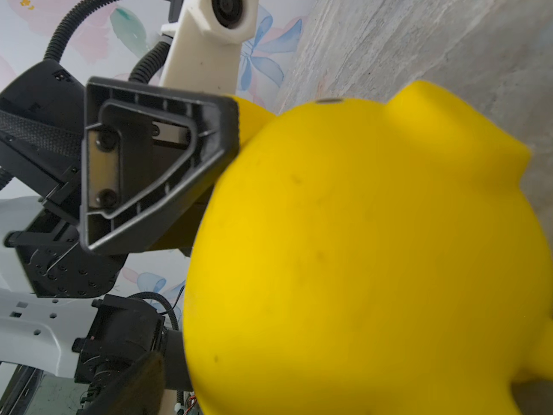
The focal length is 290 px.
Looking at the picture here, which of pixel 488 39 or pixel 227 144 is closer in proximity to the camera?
pixel 227 144

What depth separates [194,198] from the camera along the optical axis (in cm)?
8.9

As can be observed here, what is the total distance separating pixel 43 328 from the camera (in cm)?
29.5

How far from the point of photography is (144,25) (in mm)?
488

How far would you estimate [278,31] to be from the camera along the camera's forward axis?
0.53 metres

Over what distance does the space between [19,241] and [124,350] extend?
6.34 inches

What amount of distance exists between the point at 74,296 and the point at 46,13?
1.499 ft

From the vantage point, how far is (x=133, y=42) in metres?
0.49

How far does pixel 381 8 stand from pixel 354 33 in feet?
0.13

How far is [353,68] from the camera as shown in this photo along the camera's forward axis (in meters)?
0.27

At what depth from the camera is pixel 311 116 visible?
0.221 feet

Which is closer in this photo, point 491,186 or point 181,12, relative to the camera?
point 491,186

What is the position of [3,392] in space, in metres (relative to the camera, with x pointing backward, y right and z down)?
(-0.480, -0.433, 0.275)

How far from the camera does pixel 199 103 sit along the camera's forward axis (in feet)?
0.27

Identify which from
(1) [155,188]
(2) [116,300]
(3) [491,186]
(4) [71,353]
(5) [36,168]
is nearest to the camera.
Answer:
(3) [491,186]

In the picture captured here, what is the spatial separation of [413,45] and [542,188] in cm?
13.4

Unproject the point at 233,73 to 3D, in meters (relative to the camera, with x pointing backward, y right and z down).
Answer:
(-0.164, -0.024, -0.071)

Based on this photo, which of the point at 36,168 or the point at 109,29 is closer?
the point at 36,168

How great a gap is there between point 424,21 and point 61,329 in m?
0.41

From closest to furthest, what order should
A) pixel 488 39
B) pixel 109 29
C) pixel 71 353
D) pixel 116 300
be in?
pixel 488 39 < pixel 71 353 < pixel 116 300 < pixel 109 29

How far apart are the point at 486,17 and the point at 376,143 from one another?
14.0 cm

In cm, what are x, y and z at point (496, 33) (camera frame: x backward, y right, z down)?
(-13.5, 10.7, -7.9)

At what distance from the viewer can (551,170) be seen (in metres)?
0.10
